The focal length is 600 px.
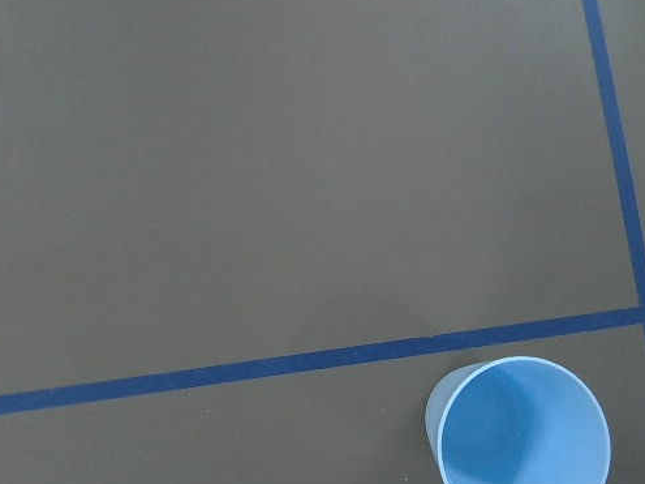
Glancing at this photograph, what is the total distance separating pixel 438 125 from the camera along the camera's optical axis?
0.37 meters

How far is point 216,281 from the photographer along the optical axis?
0.35m

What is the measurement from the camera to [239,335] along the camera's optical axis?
349mm

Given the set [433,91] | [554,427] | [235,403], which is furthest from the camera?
[433,91]

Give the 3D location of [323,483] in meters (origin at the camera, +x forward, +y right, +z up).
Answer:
(0.341, 0.001, -0.135)

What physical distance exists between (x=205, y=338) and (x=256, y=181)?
95 mm

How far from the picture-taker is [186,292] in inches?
13.86

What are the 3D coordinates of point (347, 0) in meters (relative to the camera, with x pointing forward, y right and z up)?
(0.376, 0.016, 0.151)

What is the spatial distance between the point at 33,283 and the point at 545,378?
0.28 m

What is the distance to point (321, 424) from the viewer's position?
13.55 inches

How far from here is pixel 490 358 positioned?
351mm

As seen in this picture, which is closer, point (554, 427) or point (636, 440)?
point (554, 427)

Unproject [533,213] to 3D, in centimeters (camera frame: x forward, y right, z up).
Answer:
(36.1, 12.8, 1.7)

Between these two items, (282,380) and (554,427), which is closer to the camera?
(554,427)

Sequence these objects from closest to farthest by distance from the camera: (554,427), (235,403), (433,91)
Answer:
1. (554,427)
2. (235,403)
3. (433,91)

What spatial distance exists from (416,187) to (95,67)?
0.671 feet

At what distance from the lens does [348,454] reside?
343 millimetres

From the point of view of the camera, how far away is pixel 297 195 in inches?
14.17

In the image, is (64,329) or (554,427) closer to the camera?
(554,427)

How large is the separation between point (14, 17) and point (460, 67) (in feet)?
0.89

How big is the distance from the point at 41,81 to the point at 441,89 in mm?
239

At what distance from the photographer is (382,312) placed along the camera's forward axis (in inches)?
13.87

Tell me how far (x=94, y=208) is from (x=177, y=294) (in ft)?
0.23
